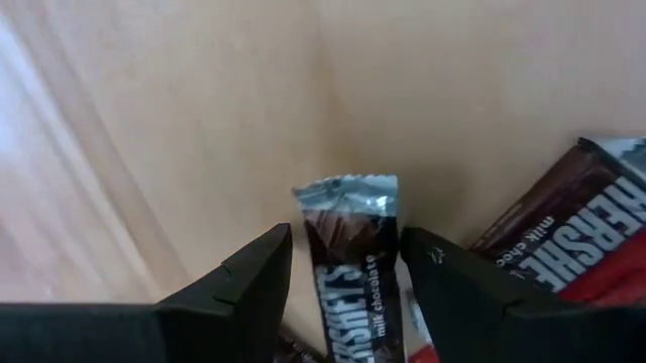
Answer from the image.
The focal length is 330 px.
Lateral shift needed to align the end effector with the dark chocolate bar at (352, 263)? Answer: It's 2 mm left.
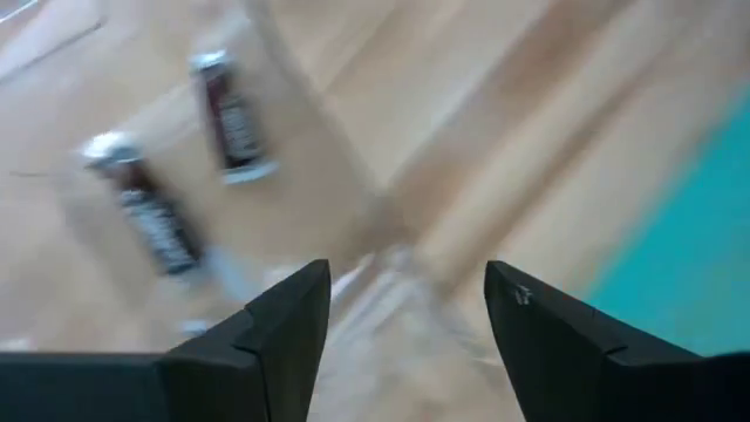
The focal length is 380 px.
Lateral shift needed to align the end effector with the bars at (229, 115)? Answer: It's 98 mm left.
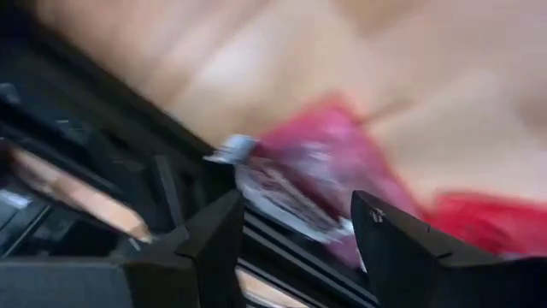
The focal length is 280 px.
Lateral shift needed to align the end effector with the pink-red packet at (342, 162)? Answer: It's 20 mm right.
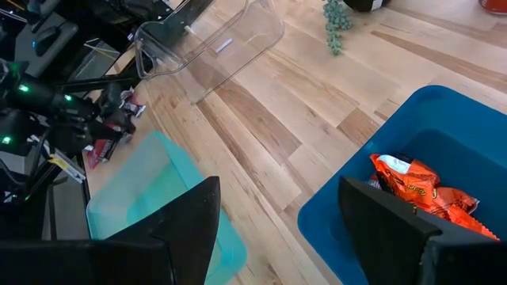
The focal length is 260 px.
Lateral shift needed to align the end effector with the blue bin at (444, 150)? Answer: It's 183 mm right.
